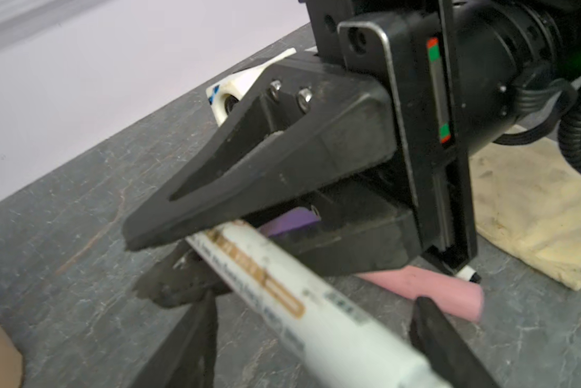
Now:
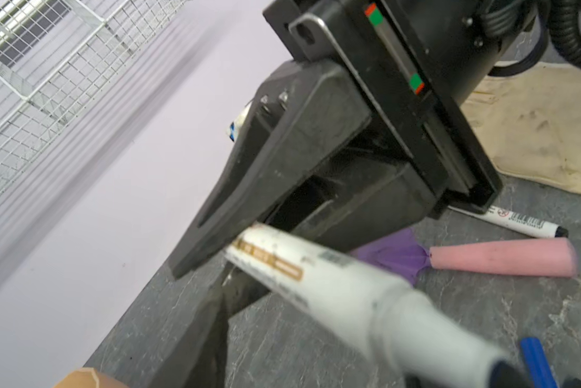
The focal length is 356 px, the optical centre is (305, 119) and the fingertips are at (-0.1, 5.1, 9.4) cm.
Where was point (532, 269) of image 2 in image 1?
[441, 304]
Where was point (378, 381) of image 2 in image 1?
[256, 367]
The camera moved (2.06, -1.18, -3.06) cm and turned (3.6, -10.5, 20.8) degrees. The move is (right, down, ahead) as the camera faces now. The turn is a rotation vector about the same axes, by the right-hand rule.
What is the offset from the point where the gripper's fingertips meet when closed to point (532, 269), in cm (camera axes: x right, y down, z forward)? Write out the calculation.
Match in image 1: (441, 304)
Lens distortion: small, but non-square pixels can throw off triangulation
Depth ≈ 26.2 cm
Right of the camera ≈ 16.7 cm
Down from the camera ≈ 10.3 cm
Offset = (right, down, depth) − fingertips = (16.7, 10.3, 26.2) − (-0.1, 5.1, 9.4) = (16.8, 5.2, 16.8) cm
Would closing now pinch that exact spot? no
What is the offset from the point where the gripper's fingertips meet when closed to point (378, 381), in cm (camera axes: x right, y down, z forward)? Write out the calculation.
Match in image 1: (256, 367)
Lens distortion: small, but non-square pixels can throw off triangulation
Depth ≈ 29.5 cm
Right of the camera ≈ 6.0 cm
Down from the camera ≈ 20.4 cm
Offset = (right, down, depth) − fingertips = (6.0, 20.4, 29.5) − (-0.1, 5.1, 9.4) = (6.1, 15.3, 20.1) cm
Would closing now pinch that exact spot? no
